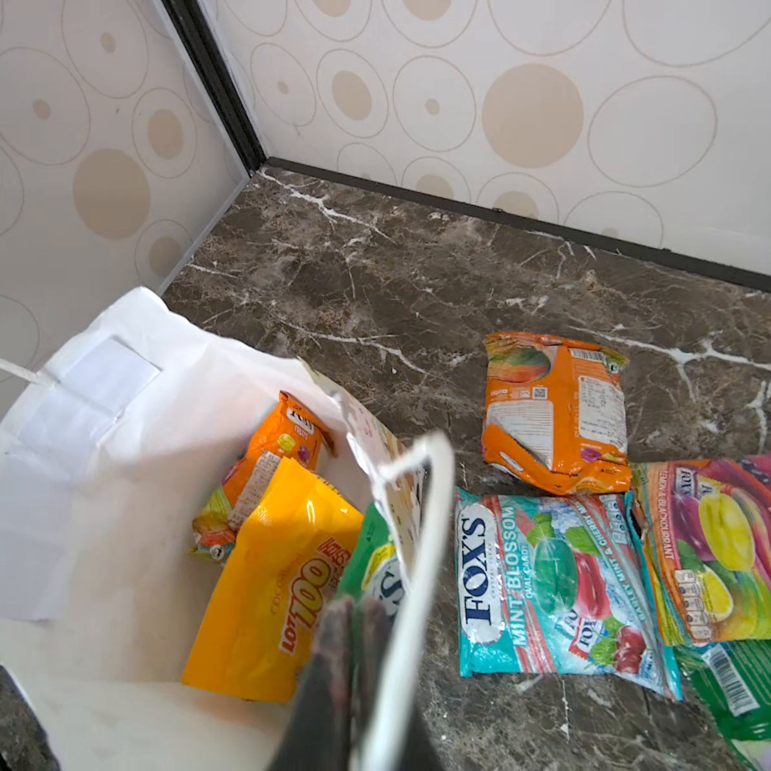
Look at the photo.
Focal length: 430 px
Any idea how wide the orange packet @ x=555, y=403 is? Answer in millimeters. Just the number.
116

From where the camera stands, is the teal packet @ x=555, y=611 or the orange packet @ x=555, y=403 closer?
teal packet

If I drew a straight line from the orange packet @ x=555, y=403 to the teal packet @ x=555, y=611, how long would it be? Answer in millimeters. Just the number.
155

